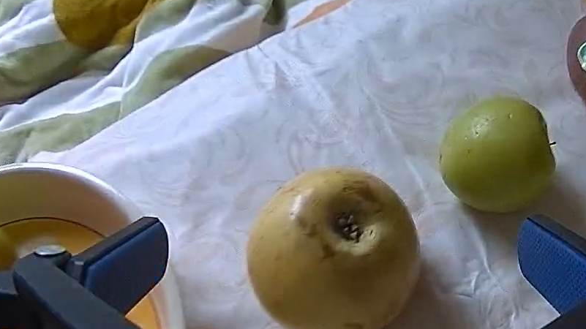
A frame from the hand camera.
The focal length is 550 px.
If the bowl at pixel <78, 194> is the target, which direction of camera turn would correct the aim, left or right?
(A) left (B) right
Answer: A
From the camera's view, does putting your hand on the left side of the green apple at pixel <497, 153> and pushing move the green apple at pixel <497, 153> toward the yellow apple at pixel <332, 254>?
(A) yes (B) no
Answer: B
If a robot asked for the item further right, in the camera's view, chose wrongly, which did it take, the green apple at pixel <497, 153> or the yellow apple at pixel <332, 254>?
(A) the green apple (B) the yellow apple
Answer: B
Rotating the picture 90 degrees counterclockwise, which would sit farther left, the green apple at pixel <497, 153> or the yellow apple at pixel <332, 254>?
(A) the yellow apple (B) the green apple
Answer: B
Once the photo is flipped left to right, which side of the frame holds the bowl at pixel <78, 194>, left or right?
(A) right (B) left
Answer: A
